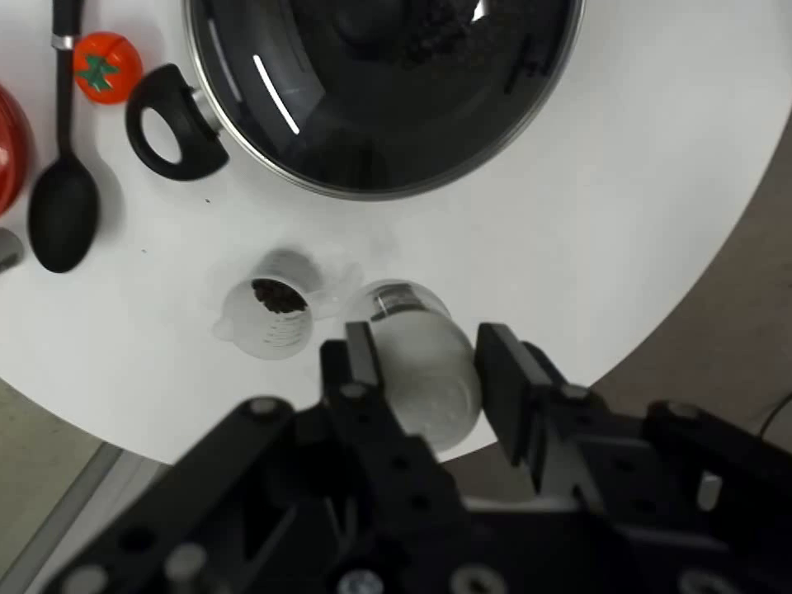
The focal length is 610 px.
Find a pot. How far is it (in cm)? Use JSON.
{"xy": [373, 93], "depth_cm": 51.7}
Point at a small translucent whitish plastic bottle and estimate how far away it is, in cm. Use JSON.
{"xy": [424, 347], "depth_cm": 15.8}
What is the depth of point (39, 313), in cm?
68.5
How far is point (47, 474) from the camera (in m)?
2.040
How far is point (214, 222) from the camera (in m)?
0.593
